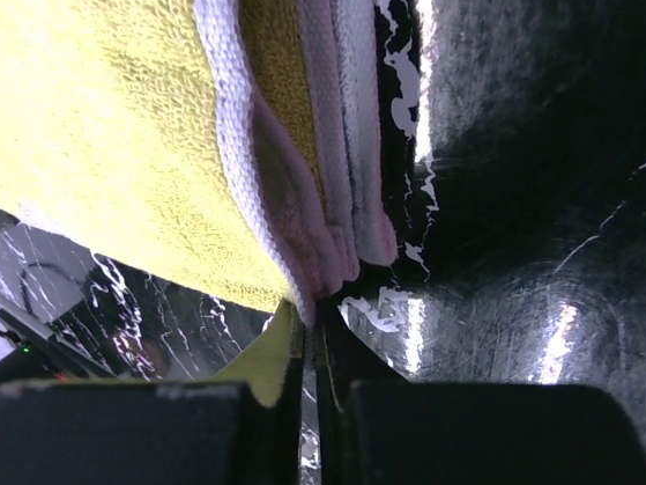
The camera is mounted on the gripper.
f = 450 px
Prompt: From where this photo was taken, how far away is the spot at pixel (x=121, y=247) (mm)? Format: JSON
Response: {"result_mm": 182}

Prompt: Report the depth value at the spot at pixel (x=473, y=344). Use mm. Format: JSON
Response: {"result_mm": 126}

Prompt: Estimate how far the spot at pixel (x=406, y=347) lies from the spot at pixel (x=473, y=344) in the physical scene. Use mm. Format: JSON
Response: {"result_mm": 24}

Prompt: The spot at pixel (x=4, y=161): less than 350 mm from camera? Format: JSON
Response: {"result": true}

Prompt: How far is the spot at pixel (x=406, y=347) from where the picture was taken (mm)? Format: JSON
Response: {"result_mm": 144}

Prompt: how far the spot at pixel (x=121, y=247) from the spot at pixel (x=381, y=328)
Use mm. Format: JSON
Response: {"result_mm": 110}

Prompt: Estimate the true distance between the spot at pixel (x=4, y=161) and the spot at pixel (x=354, y=288). Use mm. Format: JSON
Response: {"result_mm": 168}

